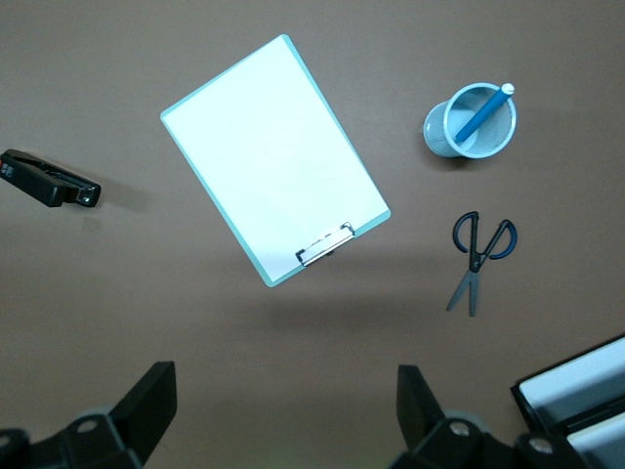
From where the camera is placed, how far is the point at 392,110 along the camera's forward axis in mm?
554

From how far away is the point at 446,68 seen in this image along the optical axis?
0.54 metres

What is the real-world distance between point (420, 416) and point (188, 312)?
54.0 cm

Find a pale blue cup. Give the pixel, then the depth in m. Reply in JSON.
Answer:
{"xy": [437, 132], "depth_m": 0.495}

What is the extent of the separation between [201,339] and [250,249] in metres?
0.17

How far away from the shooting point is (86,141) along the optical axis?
565mm

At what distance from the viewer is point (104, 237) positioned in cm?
58.5

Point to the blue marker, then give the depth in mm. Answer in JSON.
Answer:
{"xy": [482, 118], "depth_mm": 475}

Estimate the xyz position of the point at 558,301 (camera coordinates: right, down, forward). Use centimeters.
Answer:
(38.1, 10.2, 58.6)

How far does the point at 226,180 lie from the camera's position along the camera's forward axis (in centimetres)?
56.9

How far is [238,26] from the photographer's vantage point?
54.2cm

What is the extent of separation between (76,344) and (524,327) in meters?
0.72

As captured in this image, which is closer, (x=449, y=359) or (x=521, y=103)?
(x=521, y=103)

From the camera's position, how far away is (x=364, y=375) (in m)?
0.61

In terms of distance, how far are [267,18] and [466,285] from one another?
19.53 inches

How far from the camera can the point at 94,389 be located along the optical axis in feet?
2.03

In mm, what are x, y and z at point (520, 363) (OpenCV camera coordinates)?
(330, 204, 599)

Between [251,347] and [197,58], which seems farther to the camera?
[251,347]
